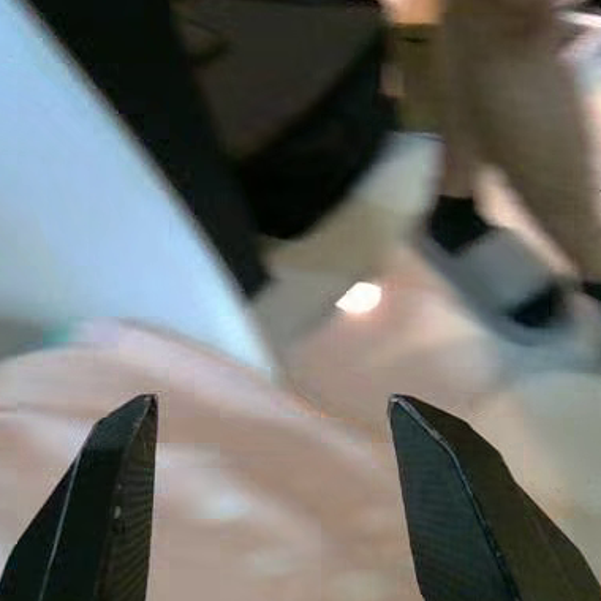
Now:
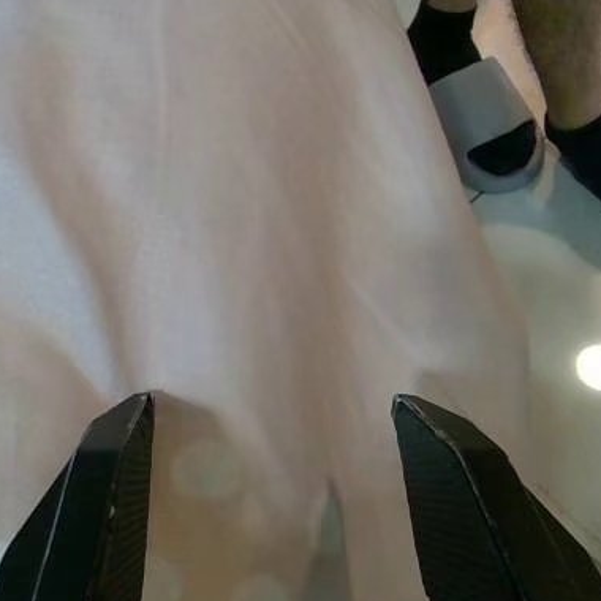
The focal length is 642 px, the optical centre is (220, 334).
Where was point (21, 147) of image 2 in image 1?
hidden
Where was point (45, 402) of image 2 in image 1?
out of view
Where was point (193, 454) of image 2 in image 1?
out of view
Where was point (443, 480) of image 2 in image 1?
on the gripper
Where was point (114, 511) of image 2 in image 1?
on the gripper
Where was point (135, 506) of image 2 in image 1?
on the gripper
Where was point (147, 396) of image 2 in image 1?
on the gripper
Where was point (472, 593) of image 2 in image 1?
on the gripper
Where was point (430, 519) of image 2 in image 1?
on the gripper
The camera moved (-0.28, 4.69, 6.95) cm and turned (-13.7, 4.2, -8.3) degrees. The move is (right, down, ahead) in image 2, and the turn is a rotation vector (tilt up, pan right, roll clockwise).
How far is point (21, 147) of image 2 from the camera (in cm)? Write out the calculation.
Same point in image 1: hidden, so can't triangulate
Estimated depth ≈ 12.5 cm
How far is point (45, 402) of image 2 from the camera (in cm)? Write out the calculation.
Same point in image 1: out of view, so can't triangulate
Estimated depth ≈ 10.8 cm
